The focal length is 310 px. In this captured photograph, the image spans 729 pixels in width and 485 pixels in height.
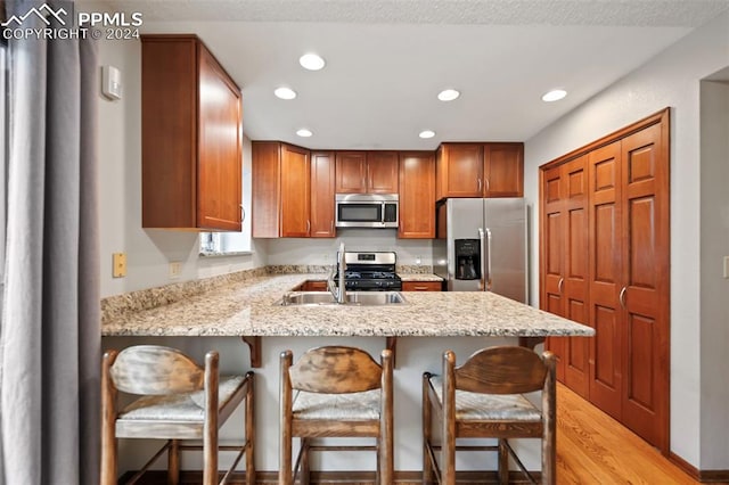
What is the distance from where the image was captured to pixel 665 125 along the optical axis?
1811mm

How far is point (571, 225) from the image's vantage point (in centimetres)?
270

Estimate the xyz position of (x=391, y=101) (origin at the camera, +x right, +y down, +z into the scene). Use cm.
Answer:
(20, -107, 238)

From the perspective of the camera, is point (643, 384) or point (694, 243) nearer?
point (694, 243)

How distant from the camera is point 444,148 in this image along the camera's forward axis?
3.44 m

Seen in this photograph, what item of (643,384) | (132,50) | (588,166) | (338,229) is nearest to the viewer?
(132,50)

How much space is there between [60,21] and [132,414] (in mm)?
1463

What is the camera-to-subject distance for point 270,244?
158 inches

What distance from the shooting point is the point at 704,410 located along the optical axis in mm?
1636

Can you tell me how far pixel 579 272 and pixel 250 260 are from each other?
312 centimetres

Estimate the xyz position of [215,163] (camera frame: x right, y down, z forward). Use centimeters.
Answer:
(-87, -46, 183)

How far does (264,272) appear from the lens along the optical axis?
12.6 feet

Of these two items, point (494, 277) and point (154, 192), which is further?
point (494, 277)

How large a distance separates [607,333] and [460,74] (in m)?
2.11

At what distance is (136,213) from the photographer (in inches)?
63.5

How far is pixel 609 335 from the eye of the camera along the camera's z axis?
2256mm

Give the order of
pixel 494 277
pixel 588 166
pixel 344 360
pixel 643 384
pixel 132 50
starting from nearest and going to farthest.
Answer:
1. pixel 344 360
2. pixel 132 50
3. pixel 643 384
4. pixel 588 166
5. pixel 494 277

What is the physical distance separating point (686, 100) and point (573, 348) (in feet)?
6.35

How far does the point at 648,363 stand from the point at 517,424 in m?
1.44

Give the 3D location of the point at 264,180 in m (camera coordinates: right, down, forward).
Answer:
(-1.10, -0.69, 3.46)

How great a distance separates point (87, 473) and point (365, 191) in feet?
10.3

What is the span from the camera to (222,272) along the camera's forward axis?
2650 mm
